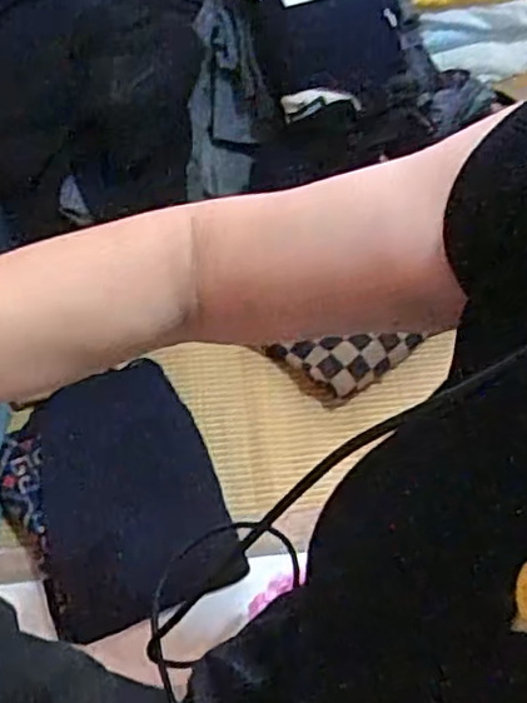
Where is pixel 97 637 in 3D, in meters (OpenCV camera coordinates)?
(-0.190, 0.327, 0.882)

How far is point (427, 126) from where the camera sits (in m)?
1.131

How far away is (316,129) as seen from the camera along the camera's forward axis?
1.120 m

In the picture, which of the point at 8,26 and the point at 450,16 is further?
the point at 450,16

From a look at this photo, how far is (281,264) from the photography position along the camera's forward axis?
1.193ft

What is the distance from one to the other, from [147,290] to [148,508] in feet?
2.024

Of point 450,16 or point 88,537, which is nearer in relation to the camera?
point 88,537

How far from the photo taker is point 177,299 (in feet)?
1.242

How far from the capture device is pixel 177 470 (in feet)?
3.142

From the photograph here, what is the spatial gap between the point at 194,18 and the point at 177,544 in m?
0.718

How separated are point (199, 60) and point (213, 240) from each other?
2.679 feet

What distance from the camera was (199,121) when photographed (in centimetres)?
107.6

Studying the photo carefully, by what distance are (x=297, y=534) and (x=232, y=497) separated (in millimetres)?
131

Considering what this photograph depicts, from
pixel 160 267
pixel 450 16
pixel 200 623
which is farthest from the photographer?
pixel 450 16

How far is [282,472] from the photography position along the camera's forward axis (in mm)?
1049

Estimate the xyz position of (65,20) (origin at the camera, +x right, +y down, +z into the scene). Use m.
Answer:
(-0.270, -0.452, 1.051)

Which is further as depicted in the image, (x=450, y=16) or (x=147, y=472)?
(x=450, y=16)

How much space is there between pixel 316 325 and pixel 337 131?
2.685 feet

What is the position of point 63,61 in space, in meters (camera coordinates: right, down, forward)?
(-0.278, -0.402, 1.066)

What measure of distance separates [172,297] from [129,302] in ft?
0.068

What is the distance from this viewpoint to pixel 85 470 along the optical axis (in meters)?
0.928

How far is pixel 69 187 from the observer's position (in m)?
1.041

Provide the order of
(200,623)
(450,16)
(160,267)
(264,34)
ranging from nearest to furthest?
(160,267)
(200,623)
(264,34)
(450,16)
